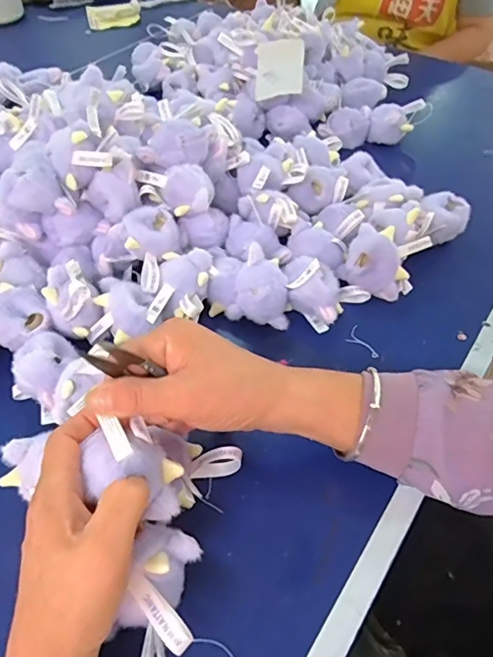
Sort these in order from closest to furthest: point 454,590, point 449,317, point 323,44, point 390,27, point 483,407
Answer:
point 483,407 < point 454,590 < point 449,317 < point 323,44 < point 390,27

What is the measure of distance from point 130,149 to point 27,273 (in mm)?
155

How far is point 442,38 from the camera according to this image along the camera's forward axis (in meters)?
1.03

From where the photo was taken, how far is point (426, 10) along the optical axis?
0.96 meters

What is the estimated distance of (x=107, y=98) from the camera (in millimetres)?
486

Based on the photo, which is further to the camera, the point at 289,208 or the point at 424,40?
the point at 424,40

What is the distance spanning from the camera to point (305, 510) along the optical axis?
348 mm

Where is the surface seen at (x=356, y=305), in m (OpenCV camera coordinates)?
(0.107, -0.023, 0.471)

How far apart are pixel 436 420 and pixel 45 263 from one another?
0.39 meters

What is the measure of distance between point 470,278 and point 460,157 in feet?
0.78

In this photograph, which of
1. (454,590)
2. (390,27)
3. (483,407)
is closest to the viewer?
(483,407)

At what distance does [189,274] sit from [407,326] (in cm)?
20.9

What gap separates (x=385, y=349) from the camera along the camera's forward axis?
0.44m

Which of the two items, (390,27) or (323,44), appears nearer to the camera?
(323,44)

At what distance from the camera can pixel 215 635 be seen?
30.3 centimetres

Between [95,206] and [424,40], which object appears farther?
[424,40]

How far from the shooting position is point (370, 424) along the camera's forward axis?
319mm

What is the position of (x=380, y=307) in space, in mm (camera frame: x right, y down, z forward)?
(130, -20, 470)

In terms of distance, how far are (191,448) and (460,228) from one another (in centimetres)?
35.5

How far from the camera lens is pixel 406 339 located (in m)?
0.45

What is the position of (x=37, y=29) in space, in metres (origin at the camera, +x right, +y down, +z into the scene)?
(-0.401, -0.575, 0.932)

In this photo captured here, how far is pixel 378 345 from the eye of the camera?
0.44 meters

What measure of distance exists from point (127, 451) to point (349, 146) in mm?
529
